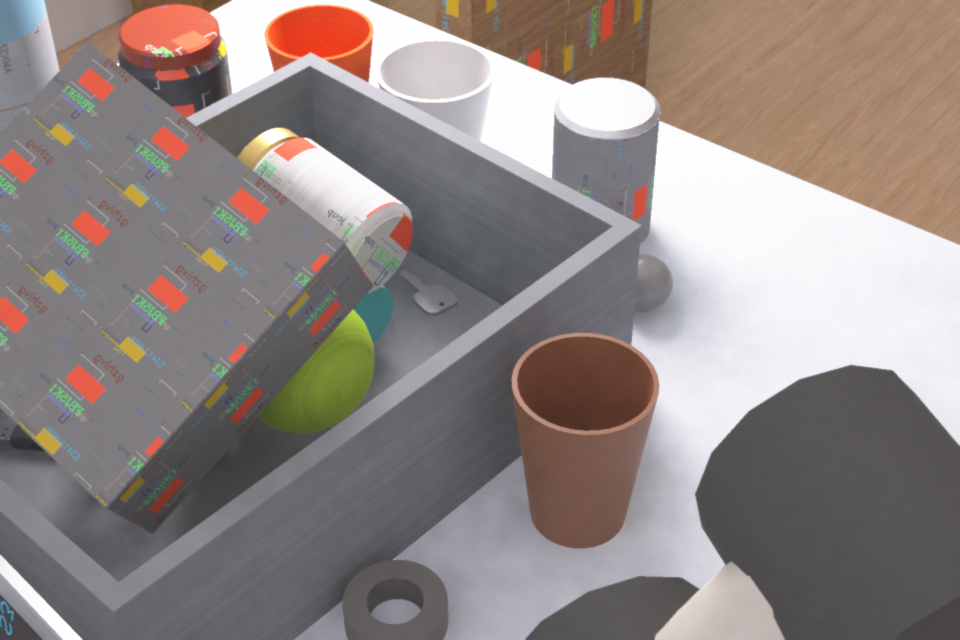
What's farther from the viewpoint: the spot at pixel [376, 379] or the spot at pixel [69, 47]?
A: the spot at pixel [376, 379]
B: the spot at pixel [69, 47]
B
How far is the cup at pixel [579, 462] from where the picture was taken?
A: 82.4 cm
B: 122.5 cm
C: 182.0 cm
A
Is it the spot at pixel [486, 102] or the spot at pixel [195, 306] that's closer to the camera?
A: the spot at pixel [195, 306]
B: the spot at pixel [486, 102]
A
Measure the straight-line distance from the key at pixel [430, 296] to the can at pixel [608, 145].
A: 33.6 cm
B: 16.2 cm
C: 69.8 cm
B
the key at pixel [430, 296] further from lens than the spot at pixel [202, 396]
A: Yes
B: No
A
